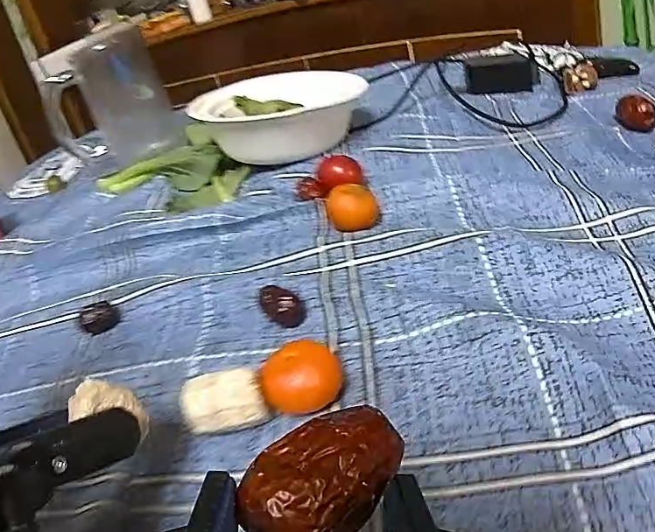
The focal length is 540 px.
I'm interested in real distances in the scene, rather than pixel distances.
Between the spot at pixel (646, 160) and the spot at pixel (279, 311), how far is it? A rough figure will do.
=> 29 centimeters
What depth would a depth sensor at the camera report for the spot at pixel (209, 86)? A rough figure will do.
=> 108 centimeters
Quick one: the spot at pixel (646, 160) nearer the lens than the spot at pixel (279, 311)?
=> no
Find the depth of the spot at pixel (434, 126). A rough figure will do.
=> 45 centimeters
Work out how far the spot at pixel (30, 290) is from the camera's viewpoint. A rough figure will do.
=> 38 centimeters
